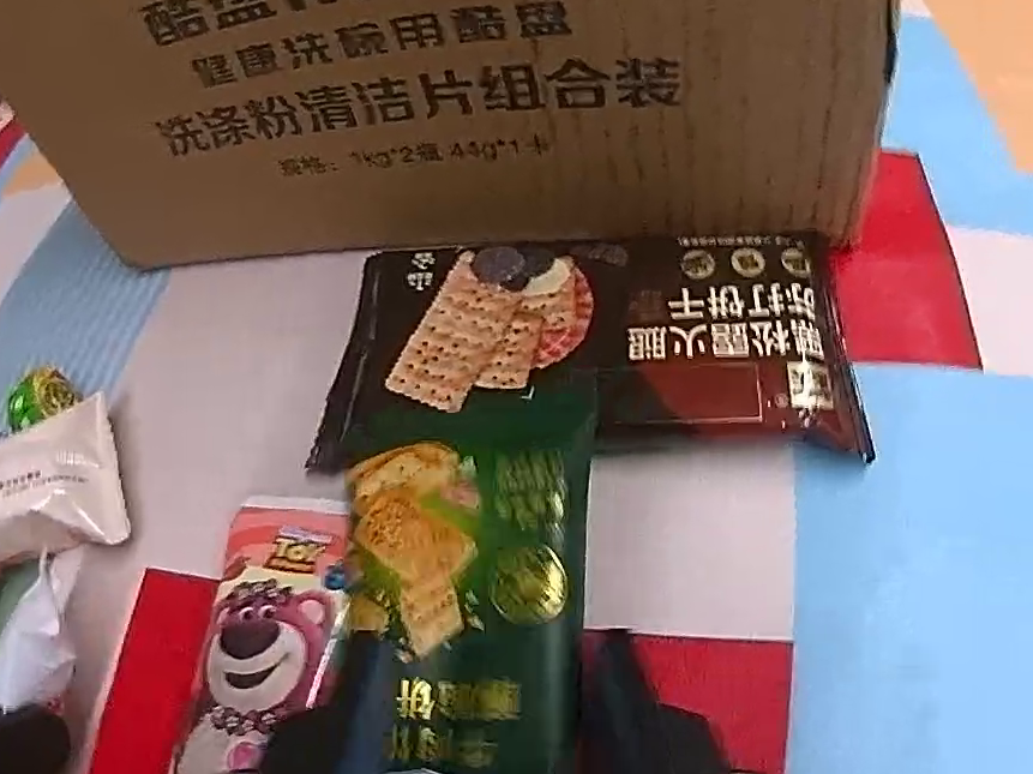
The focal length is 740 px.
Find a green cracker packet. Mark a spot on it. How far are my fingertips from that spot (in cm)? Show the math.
Where the fingertips would meet: at (496, 657), depth ≈ 12.9 cm
Green cracker packet: at (468, 511), depth ≈ 13.2 cm
Ahead = object depth - fingertip depth = 13.2 - 12.9 = 0.3 cm
Right of the fingertips ≈ -0.5 cm
Down from the fingertips ≈ -2.6 cm
Total distance = √(ahead² + right² + down²) = √(0.3² + (-0.5)² + (-2.6)²) = 2.7 cm
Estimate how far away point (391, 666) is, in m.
0.12
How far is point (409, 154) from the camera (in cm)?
17.2
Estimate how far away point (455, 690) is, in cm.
11.8
